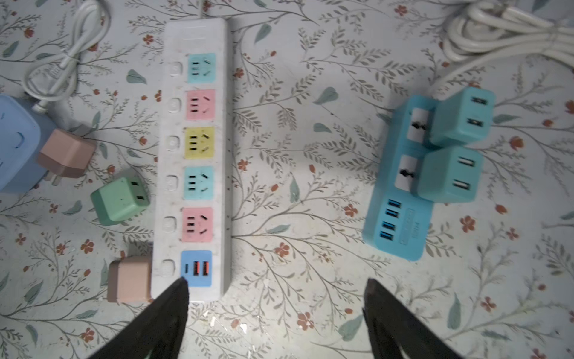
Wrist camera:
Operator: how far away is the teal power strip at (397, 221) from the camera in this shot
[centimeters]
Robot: The depth is 20.2 centimetres.
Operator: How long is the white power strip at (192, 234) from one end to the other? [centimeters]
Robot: Around 29.8 centimetres long.
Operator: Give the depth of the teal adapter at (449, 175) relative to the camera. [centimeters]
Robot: Depth: 16.0 centimetres.
